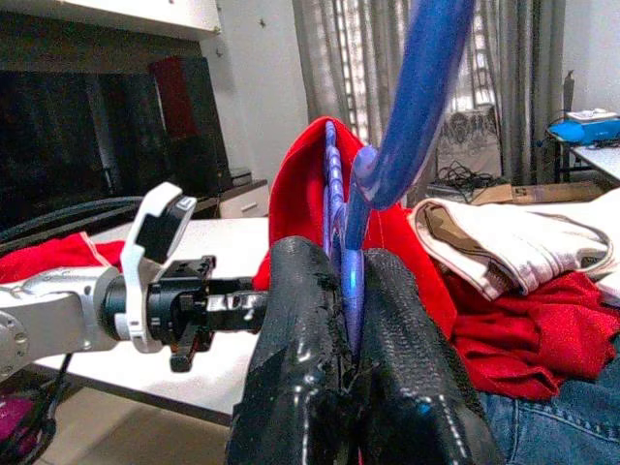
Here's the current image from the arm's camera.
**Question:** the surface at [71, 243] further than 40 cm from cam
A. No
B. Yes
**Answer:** B

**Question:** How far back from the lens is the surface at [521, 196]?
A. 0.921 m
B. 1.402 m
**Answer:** B

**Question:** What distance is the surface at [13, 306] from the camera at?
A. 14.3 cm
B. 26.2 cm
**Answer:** B

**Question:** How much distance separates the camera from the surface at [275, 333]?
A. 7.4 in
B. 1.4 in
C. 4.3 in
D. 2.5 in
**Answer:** D

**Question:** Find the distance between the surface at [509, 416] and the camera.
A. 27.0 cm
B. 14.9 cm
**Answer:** A

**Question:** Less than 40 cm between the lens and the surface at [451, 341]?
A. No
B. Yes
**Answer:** B

